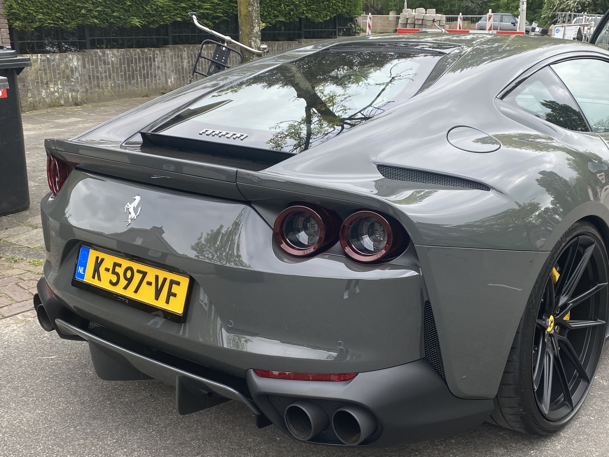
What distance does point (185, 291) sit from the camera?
2330 millimetres

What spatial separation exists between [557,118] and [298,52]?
49.8 inches

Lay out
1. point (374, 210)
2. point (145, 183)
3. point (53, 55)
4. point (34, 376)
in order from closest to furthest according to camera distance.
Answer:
point (374, 210)
point (145, 183)
point (34, 376)
point (53, 55)

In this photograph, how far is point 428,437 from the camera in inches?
89.2

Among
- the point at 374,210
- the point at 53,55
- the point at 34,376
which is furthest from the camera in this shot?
the point at 53,55

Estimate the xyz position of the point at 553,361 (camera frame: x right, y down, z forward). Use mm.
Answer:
(883, 473, 2711)

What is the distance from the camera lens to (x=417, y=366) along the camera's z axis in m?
2.19

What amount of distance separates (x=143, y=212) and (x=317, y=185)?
0.64 metres

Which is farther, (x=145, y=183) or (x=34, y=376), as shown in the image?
(x=34, y=376)

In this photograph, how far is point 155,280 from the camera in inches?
95.3

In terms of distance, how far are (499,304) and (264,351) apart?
0.70m

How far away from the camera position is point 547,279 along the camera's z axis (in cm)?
246

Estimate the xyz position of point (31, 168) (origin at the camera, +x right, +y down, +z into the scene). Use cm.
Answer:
(-248, -54, 736)

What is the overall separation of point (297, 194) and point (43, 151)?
6.52 meters

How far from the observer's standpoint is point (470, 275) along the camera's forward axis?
2.19 metres

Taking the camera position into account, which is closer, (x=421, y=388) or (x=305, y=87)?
(x=421, y=388)

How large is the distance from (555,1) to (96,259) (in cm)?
4036

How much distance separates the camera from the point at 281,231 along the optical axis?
2202mm

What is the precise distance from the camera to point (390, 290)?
2.10m

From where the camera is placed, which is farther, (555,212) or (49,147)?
(49,147)

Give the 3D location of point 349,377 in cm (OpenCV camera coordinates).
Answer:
(12, 41, 214)

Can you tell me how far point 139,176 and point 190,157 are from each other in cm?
17

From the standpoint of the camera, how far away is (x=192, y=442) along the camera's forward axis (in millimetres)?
2766
